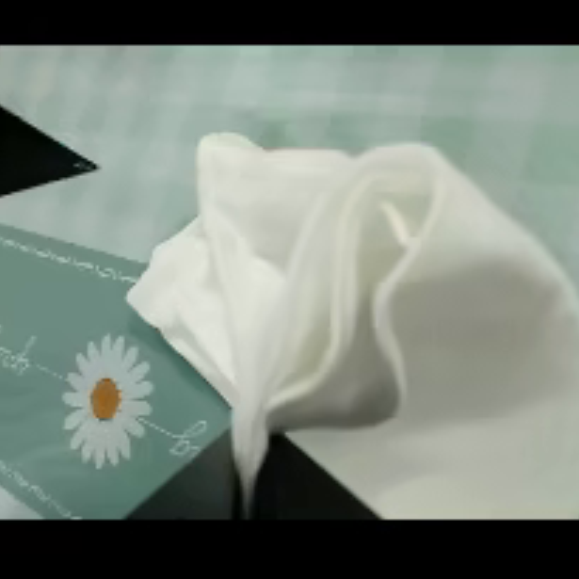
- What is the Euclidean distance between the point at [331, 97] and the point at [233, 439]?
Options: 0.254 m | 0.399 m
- 0.399 m
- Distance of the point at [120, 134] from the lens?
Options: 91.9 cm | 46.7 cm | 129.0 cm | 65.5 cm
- 65.5 cm
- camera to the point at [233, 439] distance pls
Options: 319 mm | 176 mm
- 176 mm
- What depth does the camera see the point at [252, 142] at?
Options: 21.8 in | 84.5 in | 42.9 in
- 21.8 in
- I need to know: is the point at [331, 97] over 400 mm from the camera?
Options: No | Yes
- Yes
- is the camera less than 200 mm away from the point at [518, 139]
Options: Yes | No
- No
